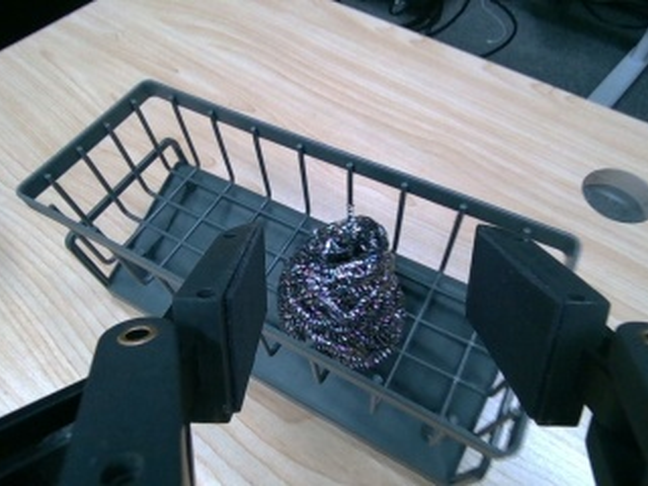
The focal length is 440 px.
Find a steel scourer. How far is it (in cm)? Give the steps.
Location: (341, 290)
Edge pixels: (293, 256), (403, 316)
Size in pixels = √((403 − 293)² + (316 − 256)²) = 125 px
Physical size ≈ 5.3 cm
Distance = focal length × physical size ÷ size in pixels = 440 × 5.3 ÷ 125 = 18.7 cm
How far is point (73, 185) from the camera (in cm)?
33.8
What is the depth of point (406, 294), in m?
0.233
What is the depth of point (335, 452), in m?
0.227
